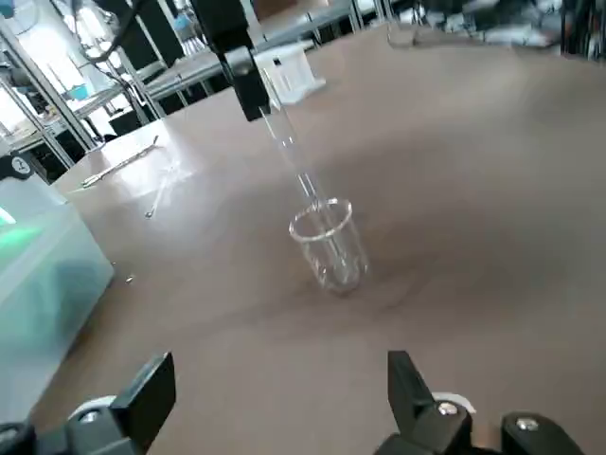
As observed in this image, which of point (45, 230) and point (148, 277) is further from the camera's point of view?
point (148, 277)

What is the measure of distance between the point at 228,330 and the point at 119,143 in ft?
3.743

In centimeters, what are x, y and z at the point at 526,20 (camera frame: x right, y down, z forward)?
(39.9, -37.4, 65.2)

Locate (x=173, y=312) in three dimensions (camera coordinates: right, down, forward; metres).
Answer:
(-0.126, 0.080, 0.353)

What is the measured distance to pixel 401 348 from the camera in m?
0.231

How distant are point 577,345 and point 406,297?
0.100m

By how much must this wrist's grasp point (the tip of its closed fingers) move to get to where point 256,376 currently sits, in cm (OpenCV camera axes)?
(-2.5, 4.9, 10.0)

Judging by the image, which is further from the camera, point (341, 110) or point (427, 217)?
point (341, 110)

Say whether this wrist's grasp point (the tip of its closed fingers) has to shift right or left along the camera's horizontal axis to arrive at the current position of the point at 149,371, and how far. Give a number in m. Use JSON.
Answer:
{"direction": "left", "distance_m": 0.045}

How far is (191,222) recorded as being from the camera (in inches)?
19.95

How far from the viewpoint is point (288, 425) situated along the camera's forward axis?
0.714 ft

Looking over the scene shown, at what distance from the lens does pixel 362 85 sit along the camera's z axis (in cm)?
72.9

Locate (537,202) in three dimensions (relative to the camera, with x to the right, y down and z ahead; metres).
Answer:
(0.185, -0.021, 0.288)

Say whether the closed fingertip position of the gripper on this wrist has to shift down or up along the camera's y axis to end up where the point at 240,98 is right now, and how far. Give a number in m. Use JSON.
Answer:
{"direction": "up", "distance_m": 0.153}

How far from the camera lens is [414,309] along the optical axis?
0.824ft

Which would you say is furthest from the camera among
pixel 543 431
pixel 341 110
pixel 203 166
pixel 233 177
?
pixel 203 166

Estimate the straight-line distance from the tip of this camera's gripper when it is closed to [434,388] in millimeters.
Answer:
100

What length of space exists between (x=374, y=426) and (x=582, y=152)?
292mm

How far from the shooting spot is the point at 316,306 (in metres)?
0.288

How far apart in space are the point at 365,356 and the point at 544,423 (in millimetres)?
151

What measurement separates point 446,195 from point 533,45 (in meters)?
0.397

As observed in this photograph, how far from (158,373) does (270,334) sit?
16.1 centimetres

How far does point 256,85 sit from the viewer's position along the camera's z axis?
0.266 meters

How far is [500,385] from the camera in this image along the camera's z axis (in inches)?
7.52

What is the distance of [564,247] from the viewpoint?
24.4 cm

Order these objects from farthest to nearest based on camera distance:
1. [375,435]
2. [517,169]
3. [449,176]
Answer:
[449,176]
[517,169]
[375,435]

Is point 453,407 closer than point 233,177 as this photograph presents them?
Yes
